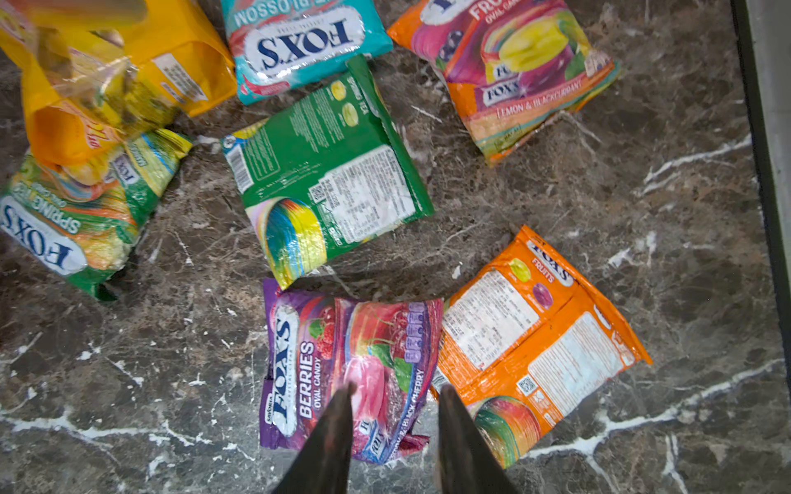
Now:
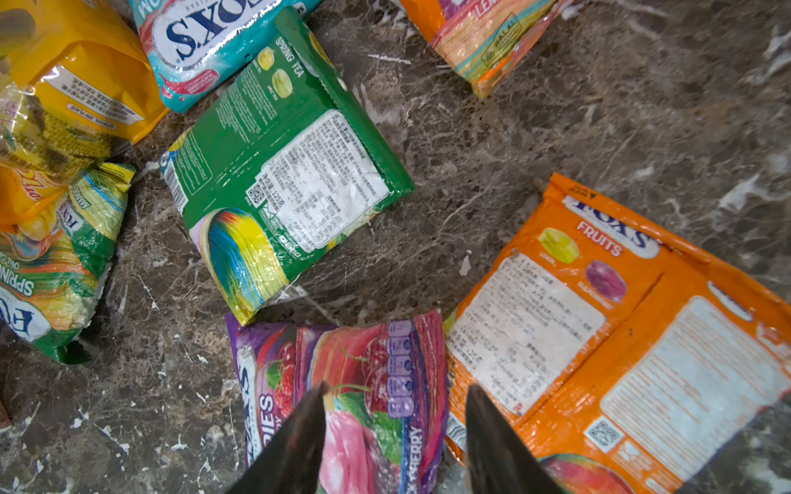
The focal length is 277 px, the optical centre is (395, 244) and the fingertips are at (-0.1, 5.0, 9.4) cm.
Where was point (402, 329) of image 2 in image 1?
[418, 307]
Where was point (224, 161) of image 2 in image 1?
[293, 161]
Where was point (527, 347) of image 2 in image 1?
[492, 329]
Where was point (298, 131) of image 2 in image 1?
[358, 154]
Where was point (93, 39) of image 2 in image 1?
[204, 40]
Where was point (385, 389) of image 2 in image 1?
[404, 344]
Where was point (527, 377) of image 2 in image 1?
[490, 347]
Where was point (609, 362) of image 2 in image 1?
[537, 343]
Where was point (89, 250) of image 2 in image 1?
[139, 203]
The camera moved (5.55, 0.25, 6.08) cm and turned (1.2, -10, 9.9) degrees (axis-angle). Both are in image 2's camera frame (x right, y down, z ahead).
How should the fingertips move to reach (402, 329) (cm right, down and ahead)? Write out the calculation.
In image 1: (418, 307)
Lens distortion: small
With the camera's turn undone = (418, 307) rotated by (-1.2, 10, -9.9) degrees = (480, 306)
Disparity in x = 480 - 402 = 78 px
Pixels from centre = 480 - 395 = 85 px
Depth = (focal length × move right - pixels from centre × move ahead) / disparity = (277 × 5.55 - 85 × 6.08) / 78 = (1537.35 - 516.8) / 78 = 1020.55 / 78 = 13.1 cm
Right of the camera ≈ 0.3 cm
Down from the camera ≈ 3.8 cm
Offset = (right, down, depth) - fingertips = (0.3, 3.8, 13.1) - (-0.1, 5.0, 9.4) = (0.4, -1.2, 3.7) cm
Would the fingertips close on that exact spot? no
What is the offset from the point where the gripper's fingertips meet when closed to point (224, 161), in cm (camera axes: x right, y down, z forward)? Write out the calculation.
In image 1: (293, 161)
Lens distortion: small
With the camera's turn undone = (293, 161) rotated by (-1.2, 10, -9.9) degrees = (334, 185)
Disparity in x = 334 - 224 = 110 px
Pixels from centre = 334 - 395 = -61 px
Depth = (focal length × move right - pixels from centre × move ahead) / disparity = (277 × 5.55 - (-61) × 6.08) / 110 = (1537.35 - (-370.88)) / 110 = 1908.23 / 110 = 17.3 cm
Right of the camera ≈ -10.7 cm
Down from the camera ≈ -4.9 cm
Offset = (right, down, depth) - fingertips = (-10.7, -4.9, 17.3) - (-0.1, 5.0, 9.4) = (-10.6, -9.9, 7.9) cm
Would the fingertips close on that exact spot? no
